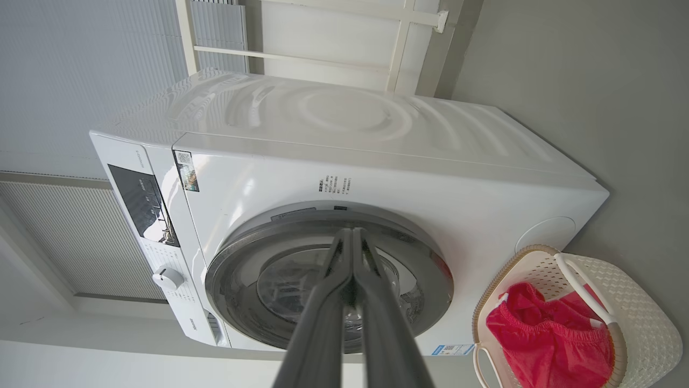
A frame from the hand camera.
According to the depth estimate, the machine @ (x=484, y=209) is 443 mm from the camera.
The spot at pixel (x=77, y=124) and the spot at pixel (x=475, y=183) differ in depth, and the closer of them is the spot at pixel (x=475, y=183).
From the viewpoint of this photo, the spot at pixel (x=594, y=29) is 493 mm away.
